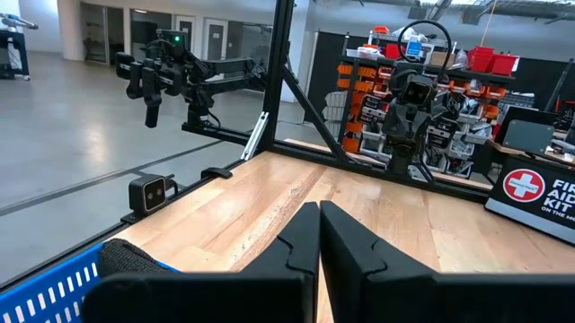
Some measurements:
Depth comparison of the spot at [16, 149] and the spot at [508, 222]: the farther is the spot at [16, 149].
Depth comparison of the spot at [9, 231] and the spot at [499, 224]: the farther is the spot at [9, 231].
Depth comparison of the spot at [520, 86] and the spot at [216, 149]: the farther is the spot at [520, 86].
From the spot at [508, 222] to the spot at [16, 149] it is 3.55 metres.
